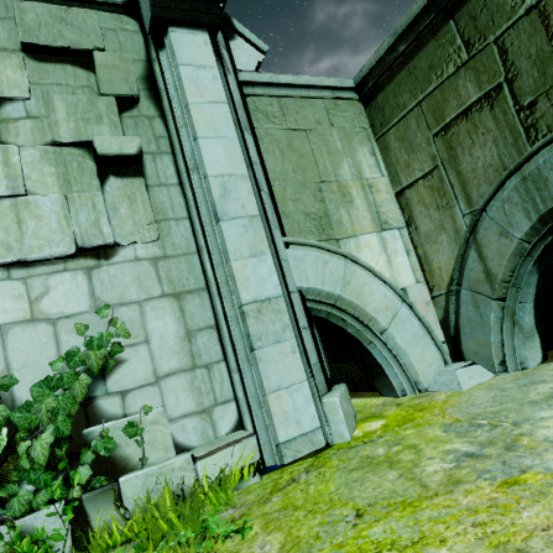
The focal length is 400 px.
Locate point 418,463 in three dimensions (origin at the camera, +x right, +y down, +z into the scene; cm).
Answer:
(109, 142, 303)

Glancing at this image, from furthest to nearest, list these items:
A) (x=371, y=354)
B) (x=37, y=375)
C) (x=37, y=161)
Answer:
(x=371, y=354), (x=37, y=161), (x=37, y=375)

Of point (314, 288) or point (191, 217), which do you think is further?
point (314, 288)

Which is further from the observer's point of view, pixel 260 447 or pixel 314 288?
pixel 314 288

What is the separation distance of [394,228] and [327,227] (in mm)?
1196

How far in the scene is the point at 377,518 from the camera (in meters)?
2.41

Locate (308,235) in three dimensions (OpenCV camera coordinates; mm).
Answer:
(434, -554, 5303)

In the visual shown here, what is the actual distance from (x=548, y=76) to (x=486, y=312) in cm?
269

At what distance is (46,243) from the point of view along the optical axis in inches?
144

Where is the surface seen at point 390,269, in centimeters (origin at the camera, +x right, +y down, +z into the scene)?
(166, -11, 573)

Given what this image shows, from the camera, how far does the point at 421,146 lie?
218 inches

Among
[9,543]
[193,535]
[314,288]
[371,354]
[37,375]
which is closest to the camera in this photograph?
[193,535]

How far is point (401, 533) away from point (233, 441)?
5.89 feet

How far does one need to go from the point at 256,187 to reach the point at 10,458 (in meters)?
3.38

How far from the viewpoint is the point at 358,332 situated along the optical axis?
17.3 ft

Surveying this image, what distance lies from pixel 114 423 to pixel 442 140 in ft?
16.7

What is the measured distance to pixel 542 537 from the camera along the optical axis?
1836mm

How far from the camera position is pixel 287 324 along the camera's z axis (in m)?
4.08

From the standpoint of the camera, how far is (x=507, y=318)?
4845mm

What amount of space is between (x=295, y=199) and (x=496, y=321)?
2987 mm

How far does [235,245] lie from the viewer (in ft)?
13.4

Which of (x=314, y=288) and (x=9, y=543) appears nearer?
(x=9, y=543)

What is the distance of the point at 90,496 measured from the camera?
10.4 ft
